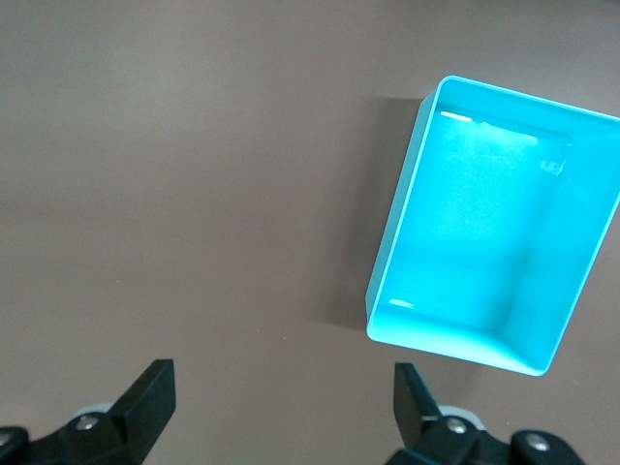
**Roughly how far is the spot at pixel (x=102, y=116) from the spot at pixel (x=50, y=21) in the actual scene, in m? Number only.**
0.130

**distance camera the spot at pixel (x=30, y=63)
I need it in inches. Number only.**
19.6

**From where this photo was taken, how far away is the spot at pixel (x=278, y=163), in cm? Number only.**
52.3

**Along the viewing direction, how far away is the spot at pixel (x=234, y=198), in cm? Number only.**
53.4

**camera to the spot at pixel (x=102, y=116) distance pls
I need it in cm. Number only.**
51.1

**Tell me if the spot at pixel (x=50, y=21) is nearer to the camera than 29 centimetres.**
No.

